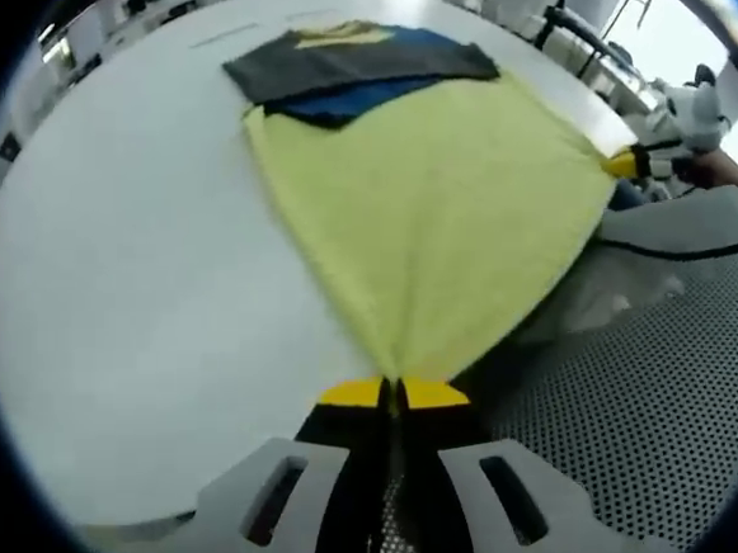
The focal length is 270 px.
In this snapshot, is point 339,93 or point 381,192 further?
point 339,93

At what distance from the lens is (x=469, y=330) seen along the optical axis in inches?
5.37

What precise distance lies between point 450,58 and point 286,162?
0.889 ft

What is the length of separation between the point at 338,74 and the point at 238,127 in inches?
4.28

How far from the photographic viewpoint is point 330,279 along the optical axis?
142 millimetres

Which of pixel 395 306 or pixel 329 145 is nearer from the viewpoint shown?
pixel 395 306

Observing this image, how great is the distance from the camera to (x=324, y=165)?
6.63 inches

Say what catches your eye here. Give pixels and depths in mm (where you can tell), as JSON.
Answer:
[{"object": "round white table", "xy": [126, 283]}, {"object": "pale garment", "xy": [431, 207], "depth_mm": 164}, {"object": "dark grey-and-blue template sheet", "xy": [356, 65], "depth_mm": 219}]

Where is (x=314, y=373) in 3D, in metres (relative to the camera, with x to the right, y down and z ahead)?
(-0.027, 0.047, 0.125)

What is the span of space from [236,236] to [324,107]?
0.13 m

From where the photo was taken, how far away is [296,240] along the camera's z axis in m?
0.15

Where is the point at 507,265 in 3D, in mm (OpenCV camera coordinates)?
(86, -6, 153)

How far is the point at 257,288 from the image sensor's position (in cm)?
13.7

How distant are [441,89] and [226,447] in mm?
338

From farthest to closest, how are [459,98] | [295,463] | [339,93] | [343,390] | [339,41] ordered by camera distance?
[339,41] → [459,98] → [339,93] → [343,390] → [295,463]

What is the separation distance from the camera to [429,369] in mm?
128

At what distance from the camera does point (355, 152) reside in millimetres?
175

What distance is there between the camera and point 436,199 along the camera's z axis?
167mm
